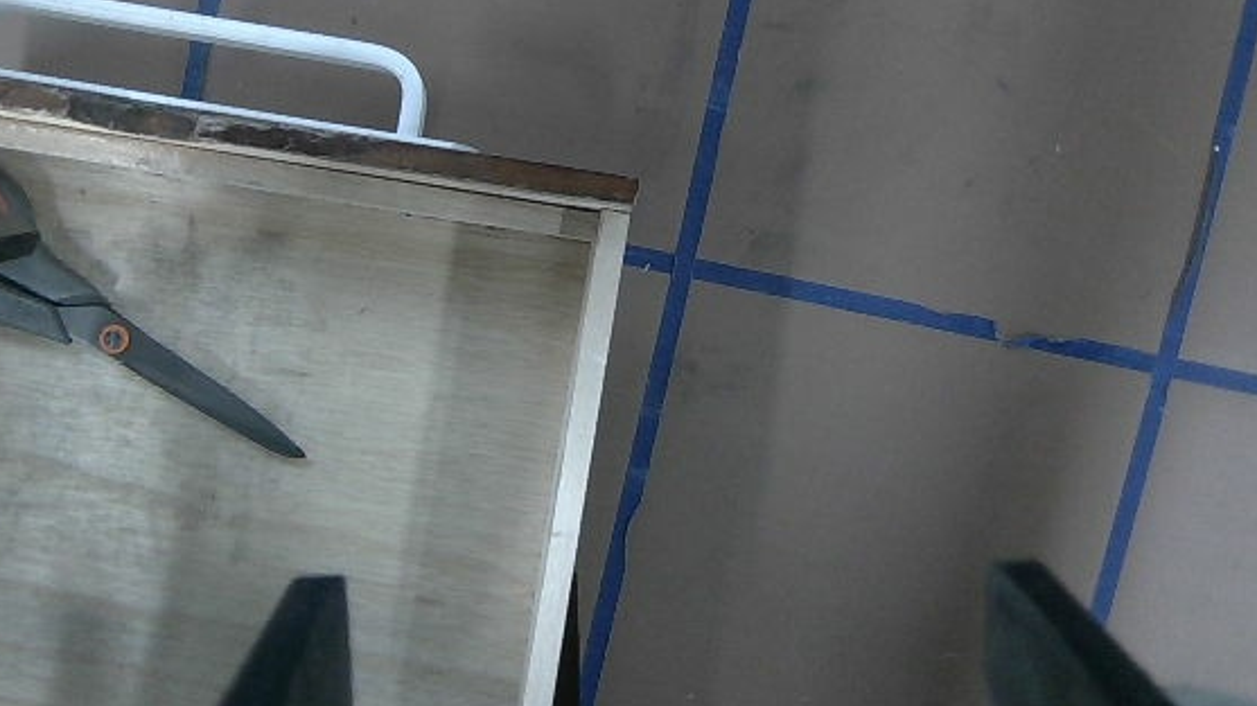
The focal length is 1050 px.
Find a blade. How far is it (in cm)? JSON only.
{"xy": [98, 328], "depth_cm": 37.8}
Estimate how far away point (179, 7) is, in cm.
48.7
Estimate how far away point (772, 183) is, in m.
0.494
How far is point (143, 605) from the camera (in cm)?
38.1
